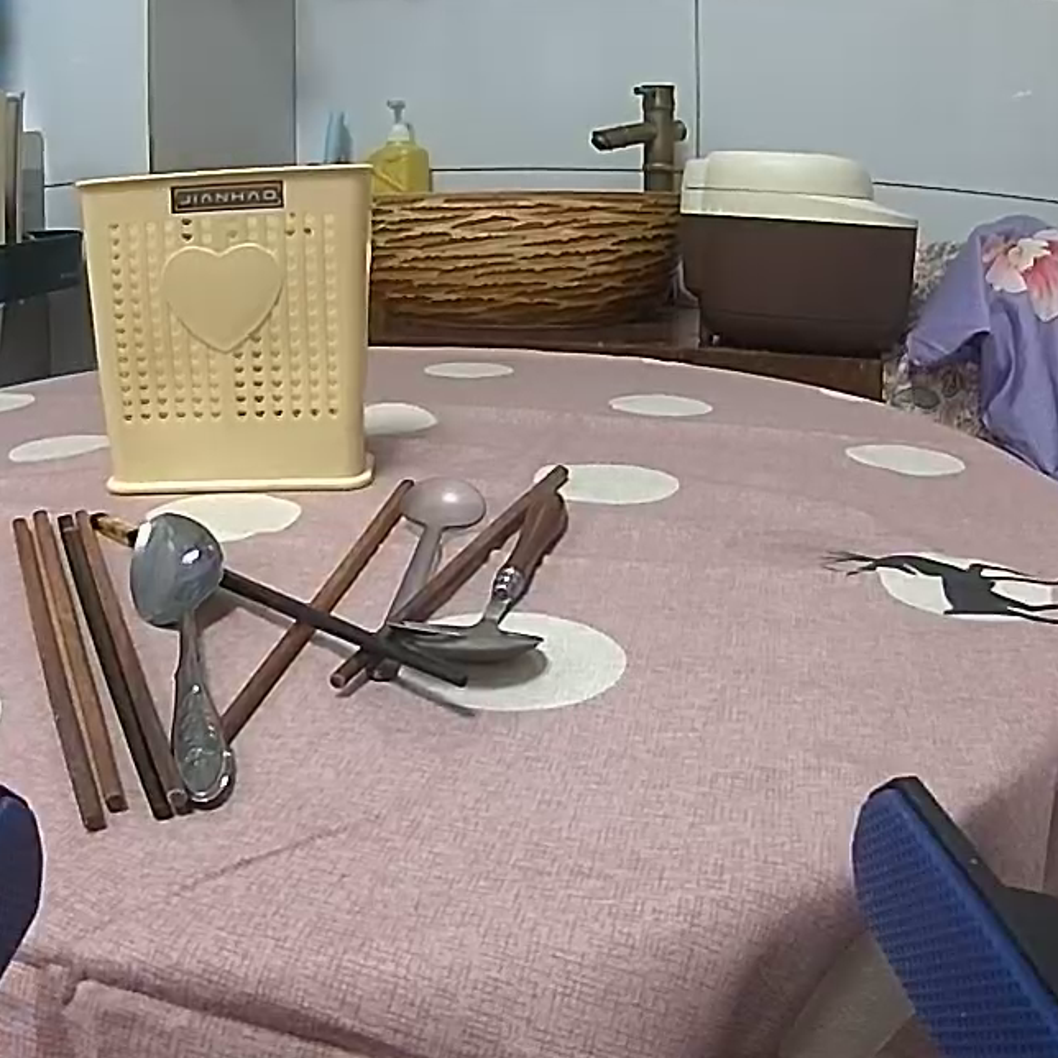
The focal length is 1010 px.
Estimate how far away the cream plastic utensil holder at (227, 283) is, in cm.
49.4
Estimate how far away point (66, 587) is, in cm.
35.8
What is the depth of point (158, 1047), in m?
0.170
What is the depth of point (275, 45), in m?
1.351
